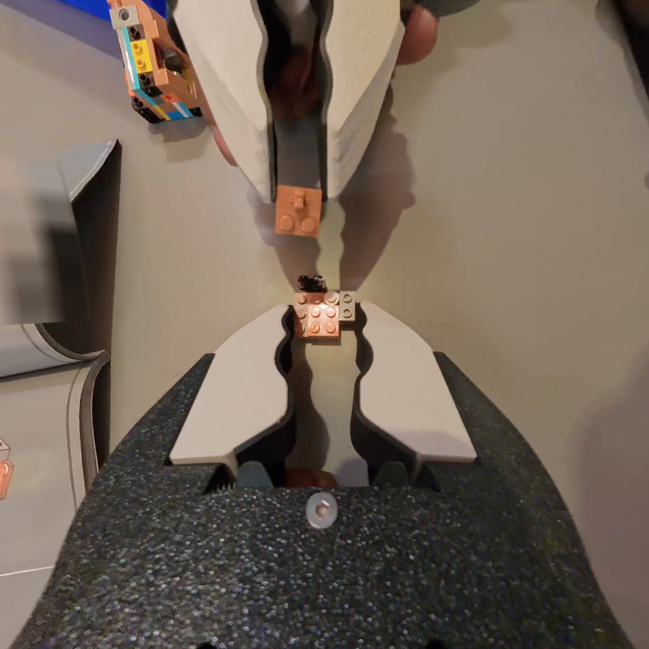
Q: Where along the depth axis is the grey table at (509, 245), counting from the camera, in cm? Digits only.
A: 15.4
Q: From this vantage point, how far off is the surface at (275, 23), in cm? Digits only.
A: 11.9
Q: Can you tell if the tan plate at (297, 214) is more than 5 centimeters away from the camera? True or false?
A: true
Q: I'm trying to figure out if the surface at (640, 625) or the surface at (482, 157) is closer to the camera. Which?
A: surface at (640, 625)
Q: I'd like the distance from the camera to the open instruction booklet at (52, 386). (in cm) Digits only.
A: 13.8
